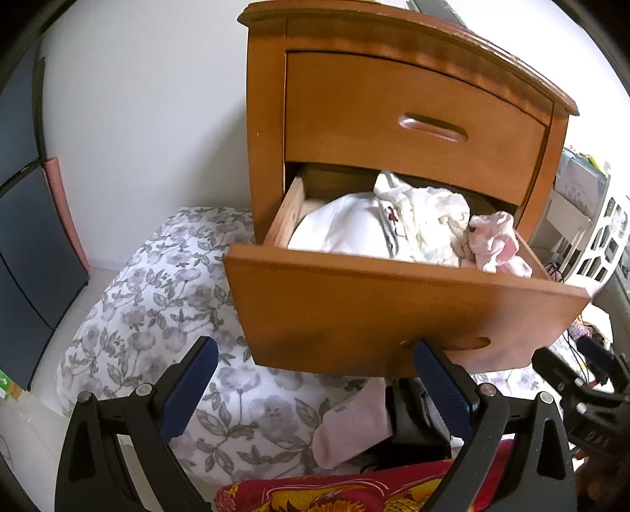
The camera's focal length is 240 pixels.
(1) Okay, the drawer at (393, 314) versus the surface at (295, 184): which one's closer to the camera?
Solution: drawer at (393, 314)
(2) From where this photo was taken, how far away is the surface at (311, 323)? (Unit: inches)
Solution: 7.2
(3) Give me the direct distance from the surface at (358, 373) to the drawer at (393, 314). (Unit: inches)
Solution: 4.1
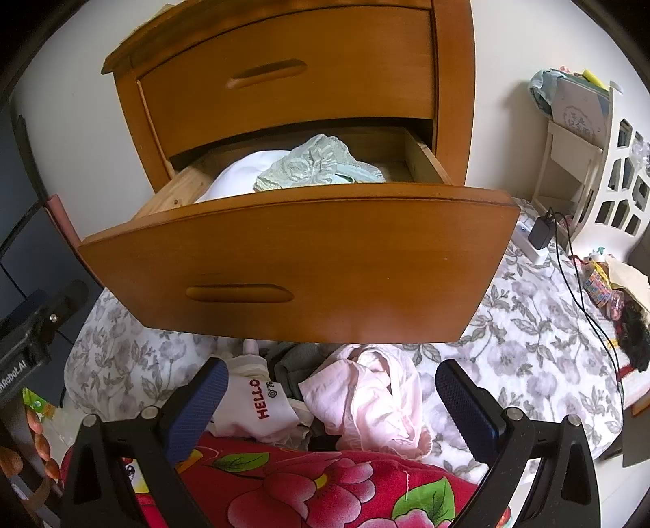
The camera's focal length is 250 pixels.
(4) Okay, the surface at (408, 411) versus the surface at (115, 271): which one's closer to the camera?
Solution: surface at (115, 271)
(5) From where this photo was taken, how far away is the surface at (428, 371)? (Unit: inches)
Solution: 12.5
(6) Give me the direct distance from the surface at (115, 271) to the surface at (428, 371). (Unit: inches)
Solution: 16.0
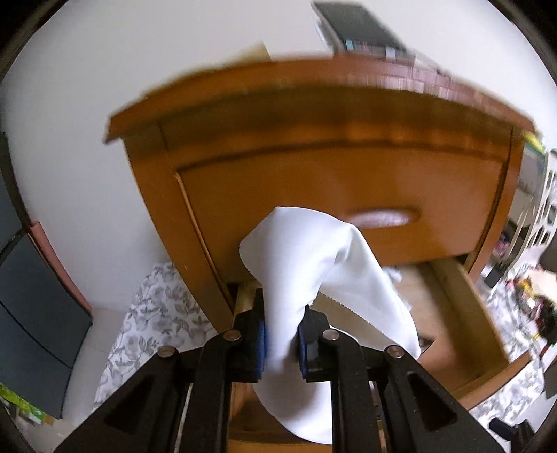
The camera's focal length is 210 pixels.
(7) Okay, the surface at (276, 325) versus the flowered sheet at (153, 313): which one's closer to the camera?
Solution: surface at (276, 325)
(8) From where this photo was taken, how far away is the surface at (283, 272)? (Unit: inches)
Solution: 4.1
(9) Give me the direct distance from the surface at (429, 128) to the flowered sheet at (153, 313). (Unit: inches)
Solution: 29.8
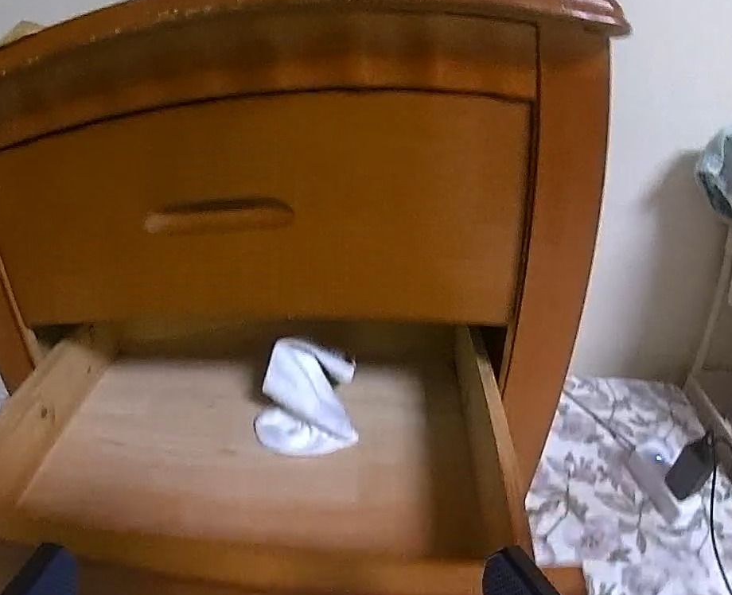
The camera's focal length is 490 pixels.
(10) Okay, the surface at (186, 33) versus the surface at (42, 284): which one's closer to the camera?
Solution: surface at (186, 33)
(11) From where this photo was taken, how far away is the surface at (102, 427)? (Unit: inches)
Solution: 14.7
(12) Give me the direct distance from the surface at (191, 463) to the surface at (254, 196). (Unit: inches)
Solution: 8.2
